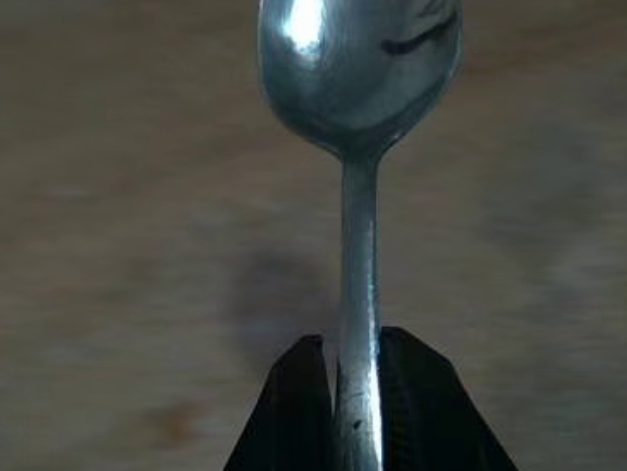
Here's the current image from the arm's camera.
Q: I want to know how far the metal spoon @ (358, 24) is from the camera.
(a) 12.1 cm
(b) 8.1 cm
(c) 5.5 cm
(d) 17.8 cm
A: (a) 12.1 cm
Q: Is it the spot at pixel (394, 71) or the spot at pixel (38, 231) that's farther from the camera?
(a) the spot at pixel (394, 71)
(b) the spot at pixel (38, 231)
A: (b) the spot at pixel (38, 231)
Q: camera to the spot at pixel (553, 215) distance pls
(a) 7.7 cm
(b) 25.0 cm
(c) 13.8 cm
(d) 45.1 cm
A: (b) 25.0 cm
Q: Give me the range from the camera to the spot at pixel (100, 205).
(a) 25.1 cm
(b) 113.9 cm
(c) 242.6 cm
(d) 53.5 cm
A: (a) 25.1 cm
